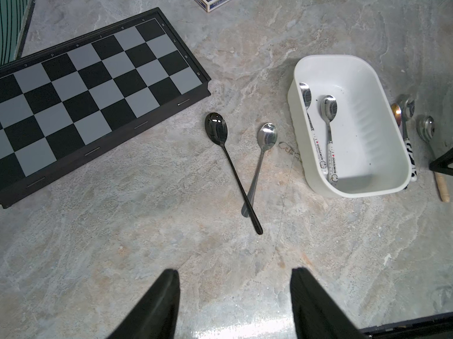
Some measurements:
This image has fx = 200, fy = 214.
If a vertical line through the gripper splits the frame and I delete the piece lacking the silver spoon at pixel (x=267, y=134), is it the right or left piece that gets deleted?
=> left
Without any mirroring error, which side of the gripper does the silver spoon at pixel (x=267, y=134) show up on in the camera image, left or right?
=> right
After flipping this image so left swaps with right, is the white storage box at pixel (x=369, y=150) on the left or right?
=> left
